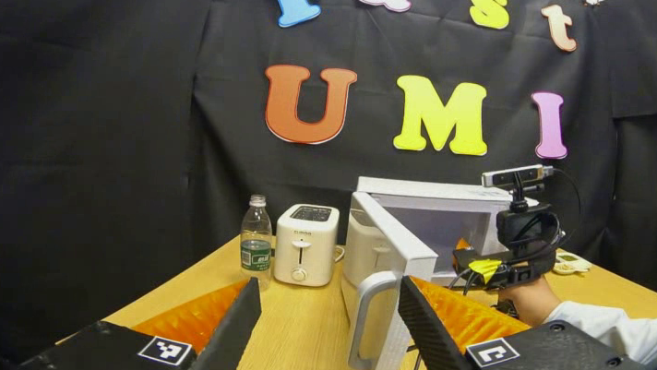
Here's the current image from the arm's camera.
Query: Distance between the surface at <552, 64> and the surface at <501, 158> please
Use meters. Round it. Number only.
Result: 0.52
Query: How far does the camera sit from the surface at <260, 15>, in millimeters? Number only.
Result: 894
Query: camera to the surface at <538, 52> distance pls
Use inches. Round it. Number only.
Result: 32
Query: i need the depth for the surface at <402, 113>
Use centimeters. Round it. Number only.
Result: 92
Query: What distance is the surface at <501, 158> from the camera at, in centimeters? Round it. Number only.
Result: 90
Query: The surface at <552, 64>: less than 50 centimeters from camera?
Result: No
